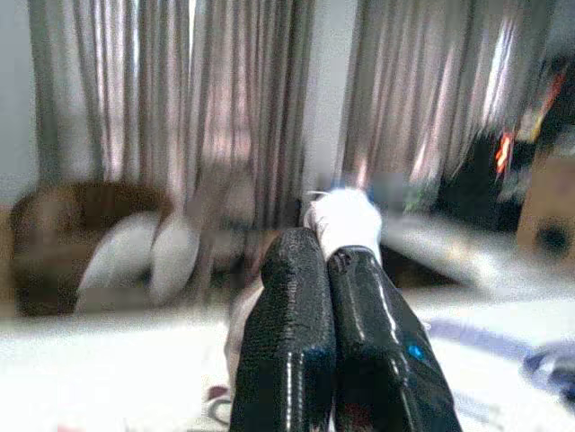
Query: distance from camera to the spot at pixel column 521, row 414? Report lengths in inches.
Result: 19.4 inches
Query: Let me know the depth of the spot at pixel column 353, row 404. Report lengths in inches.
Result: 2.4 inches
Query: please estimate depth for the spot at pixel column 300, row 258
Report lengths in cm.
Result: 7.5 centimeters
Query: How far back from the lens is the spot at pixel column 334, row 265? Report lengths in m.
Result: 0.078 meters
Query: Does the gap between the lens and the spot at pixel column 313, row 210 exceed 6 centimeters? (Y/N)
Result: Y
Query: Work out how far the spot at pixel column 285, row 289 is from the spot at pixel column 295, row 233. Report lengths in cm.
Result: 2.3 centimeters
